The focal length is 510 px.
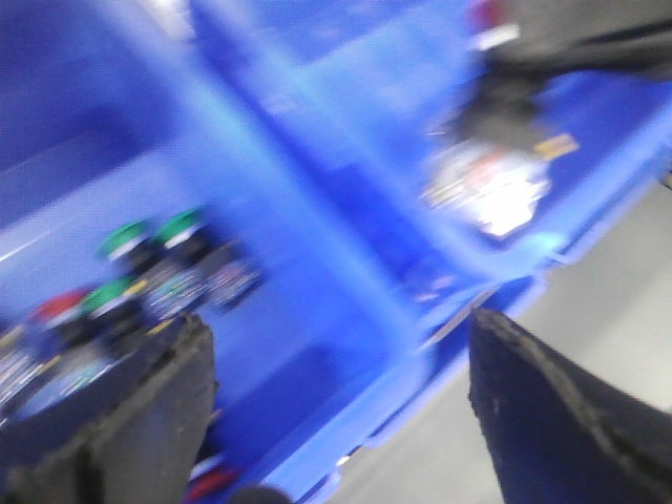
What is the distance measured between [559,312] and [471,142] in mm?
1303

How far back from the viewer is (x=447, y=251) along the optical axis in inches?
10.87

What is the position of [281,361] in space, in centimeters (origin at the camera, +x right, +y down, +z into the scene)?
(-4.1, 10.0, 38.6)

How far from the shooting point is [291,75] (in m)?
0.296

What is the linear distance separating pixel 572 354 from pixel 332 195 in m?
1.160

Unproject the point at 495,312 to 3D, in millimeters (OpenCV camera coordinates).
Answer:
(33, 17, 107)

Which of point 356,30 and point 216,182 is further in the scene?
point 356,30

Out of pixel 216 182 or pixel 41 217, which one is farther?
pixel 41 217

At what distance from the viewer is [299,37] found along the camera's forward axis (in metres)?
0.519

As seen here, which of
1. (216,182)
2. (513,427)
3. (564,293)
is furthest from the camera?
(564,293)

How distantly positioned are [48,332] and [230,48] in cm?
22.6

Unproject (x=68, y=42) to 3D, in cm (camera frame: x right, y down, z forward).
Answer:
(-18.3, -12.7, 35.5)

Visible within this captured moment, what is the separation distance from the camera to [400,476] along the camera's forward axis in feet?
3.238

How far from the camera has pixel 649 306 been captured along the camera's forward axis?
136.4 centimetres

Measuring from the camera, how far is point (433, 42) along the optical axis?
1.807 ft

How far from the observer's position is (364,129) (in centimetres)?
48.9

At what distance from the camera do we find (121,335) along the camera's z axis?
1.147 ft

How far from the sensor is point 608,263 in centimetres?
142.0

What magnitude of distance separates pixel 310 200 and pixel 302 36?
313 mm

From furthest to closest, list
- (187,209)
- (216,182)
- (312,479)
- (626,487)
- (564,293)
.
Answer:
(564,293) > (187,209) > (216,182) > (312,479) > (626,487)

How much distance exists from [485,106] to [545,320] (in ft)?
4.198

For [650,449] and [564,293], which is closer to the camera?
[650,449]

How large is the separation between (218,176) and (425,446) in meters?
0.847
